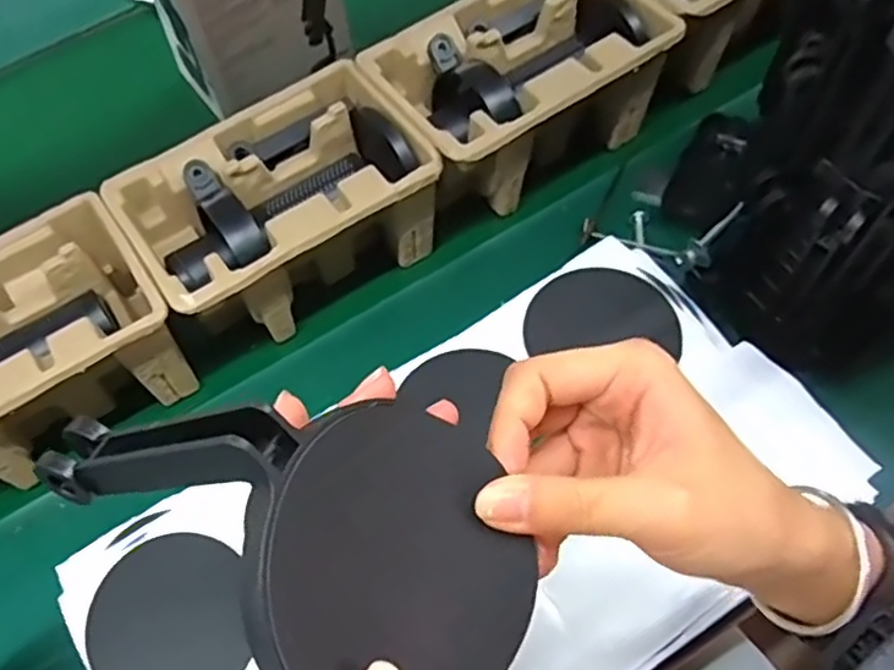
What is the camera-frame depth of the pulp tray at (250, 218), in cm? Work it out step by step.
Edge pixels: (160, 293), (422, 135)
Physical span parallel to the image plane ~ 24.2 cm
Span in the image = sqrt((422 - 160)**2 + (293 - 135)**2) = 306 px
Focal length ~ 710 px
Distance = focal length * physical span / span in the image = 710 * 24.2 / 306 = 56.2 cm
